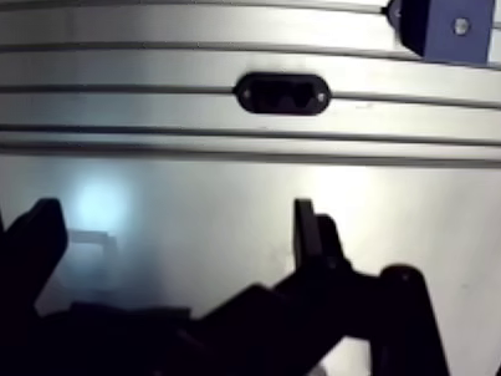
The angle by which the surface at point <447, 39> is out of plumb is 88 deg.
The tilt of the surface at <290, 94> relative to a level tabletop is 30 deg.
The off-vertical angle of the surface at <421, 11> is 9 deg.
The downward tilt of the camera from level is 65 deg.
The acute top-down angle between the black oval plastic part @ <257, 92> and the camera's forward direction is 85 deg.
